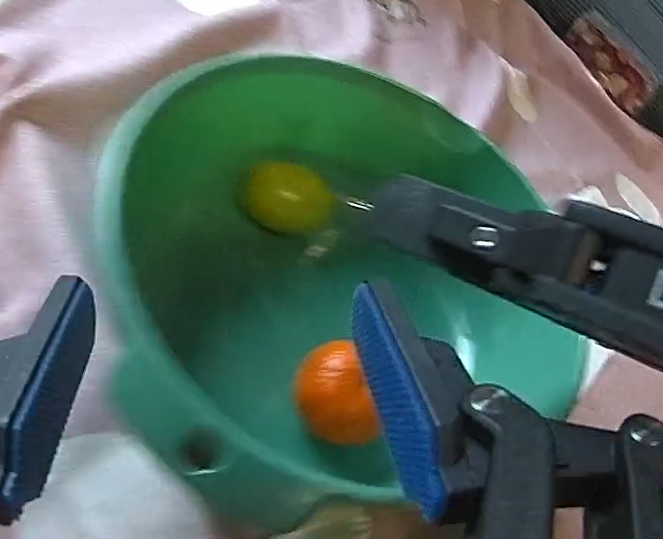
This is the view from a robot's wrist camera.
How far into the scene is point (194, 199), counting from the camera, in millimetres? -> Approximately 254 mm
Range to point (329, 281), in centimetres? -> Approximately 28.1 cm
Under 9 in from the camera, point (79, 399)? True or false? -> True
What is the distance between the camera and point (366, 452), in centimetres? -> Approximately 23.6 cm
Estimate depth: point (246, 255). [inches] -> Approximately 10.5 in
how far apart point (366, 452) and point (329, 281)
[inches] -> Approximately 3.5 in
